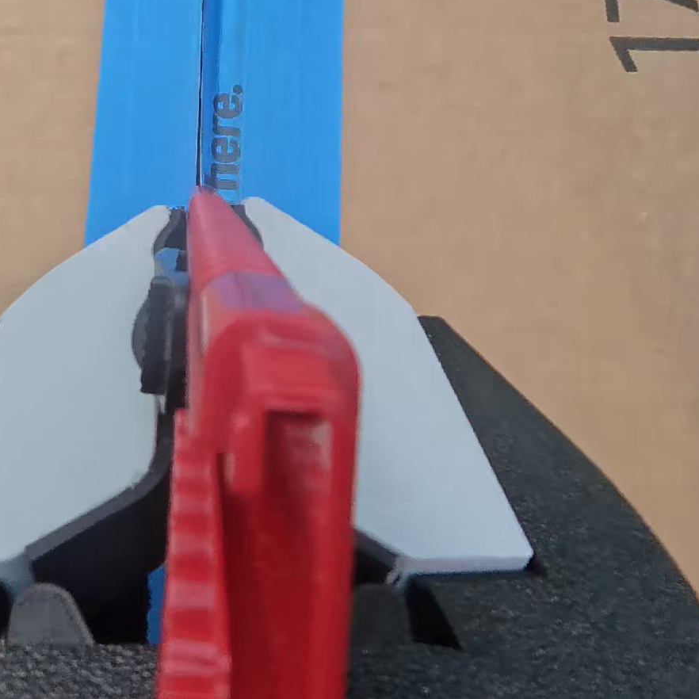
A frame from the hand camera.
> Pixel <336, 110> is how far from the camera in cm?
Looks like 17 cm.
> Does the gap between the lens and pixel <548, 72> exceed 10 cm? True or false?
true
> If you measured straight from pixel <572, 436> to pixel <680, 597> with a ruler, what would you get in cm?
Around 10 cm, point to point.
